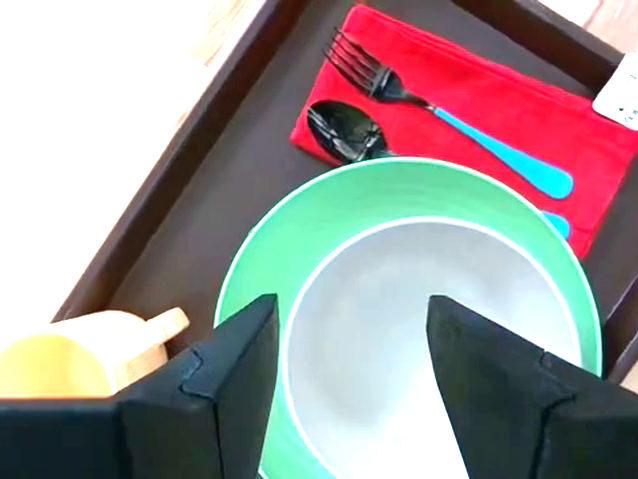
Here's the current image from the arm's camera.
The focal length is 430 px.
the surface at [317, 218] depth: 30 centimetres
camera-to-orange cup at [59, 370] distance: 26 centimetres
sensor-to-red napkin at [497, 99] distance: 31 centimetres
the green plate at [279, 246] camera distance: 30 centimetres
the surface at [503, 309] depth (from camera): 29 centimetres
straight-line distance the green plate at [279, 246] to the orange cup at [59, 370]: 16 centimetres
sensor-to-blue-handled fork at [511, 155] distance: 31 centimetres
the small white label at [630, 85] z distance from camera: 29 centimetres
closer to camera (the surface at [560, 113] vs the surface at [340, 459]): the surface at [340, 459]
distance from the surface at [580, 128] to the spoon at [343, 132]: 17 centimetres
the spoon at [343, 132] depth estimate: 30 centimetres
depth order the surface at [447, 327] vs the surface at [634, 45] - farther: the surface at [634, 45]
